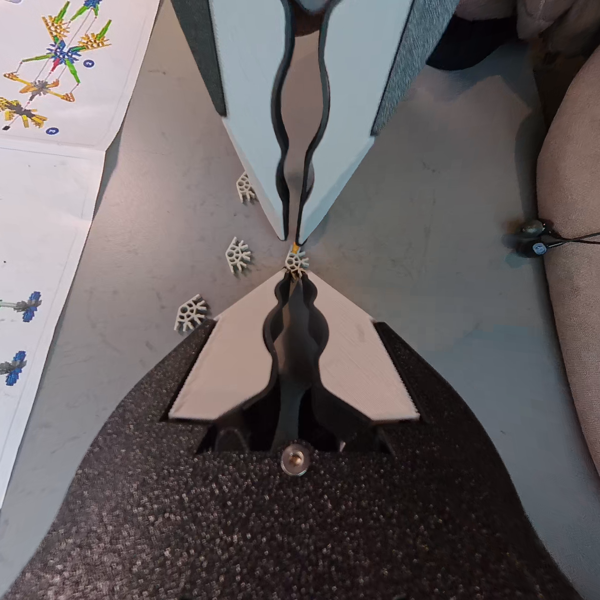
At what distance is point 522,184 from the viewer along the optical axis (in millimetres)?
195

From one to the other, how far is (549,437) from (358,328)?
153mm

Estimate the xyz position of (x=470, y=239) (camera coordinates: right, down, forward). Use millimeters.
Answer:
(120, -42, 177)

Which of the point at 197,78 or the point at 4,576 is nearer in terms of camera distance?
the point at 4,576

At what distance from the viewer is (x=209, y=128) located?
173 mm

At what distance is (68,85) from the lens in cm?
16.7

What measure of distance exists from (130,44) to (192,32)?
159 mm

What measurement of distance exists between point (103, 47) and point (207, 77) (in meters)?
0.165

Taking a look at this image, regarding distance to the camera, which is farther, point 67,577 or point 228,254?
point 228,254

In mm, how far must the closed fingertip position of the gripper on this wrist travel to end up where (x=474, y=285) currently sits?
117

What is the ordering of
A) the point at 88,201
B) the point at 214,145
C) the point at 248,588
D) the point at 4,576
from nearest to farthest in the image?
1. the point at 248,588
2. the point at 4,576
3. the point at 88,201
4. the point at 214,145

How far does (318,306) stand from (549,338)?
6.61 inches

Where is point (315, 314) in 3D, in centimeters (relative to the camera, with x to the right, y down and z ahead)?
(0.6, 0.6, 10.6)

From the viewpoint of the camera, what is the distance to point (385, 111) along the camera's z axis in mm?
97

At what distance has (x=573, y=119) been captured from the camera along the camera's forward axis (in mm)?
172

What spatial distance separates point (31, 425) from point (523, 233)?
0.301m

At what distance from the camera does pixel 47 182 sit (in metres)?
0.150

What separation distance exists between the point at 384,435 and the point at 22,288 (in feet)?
0.614

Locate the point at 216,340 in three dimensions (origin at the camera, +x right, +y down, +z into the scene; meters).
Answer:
(-0.029, 0.014, 0.088)

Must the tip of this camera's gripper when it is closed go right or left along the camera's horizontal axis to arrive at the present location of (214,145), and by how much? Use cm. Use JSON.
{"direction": "left", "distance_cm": 5.8}

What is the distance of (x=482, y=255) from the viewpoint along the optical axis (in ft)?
0.573

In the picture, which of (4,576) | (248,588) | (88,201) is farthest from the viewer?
(88,201)

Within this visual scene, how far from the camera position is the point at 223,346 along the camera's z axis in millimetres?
85

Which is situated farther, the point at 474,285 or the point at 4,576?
the point at 474,285

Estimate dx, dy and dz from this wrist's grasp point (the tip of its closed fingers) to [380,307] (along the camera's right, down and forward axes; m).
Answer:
(0.050, 0.019, 0.003)

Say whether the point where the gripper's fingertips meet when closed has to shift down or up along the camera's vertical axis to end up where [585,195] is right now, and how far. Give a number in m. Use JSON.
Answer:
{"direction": "up", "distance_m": 0.051}

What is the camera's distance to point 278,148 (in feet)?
0.358
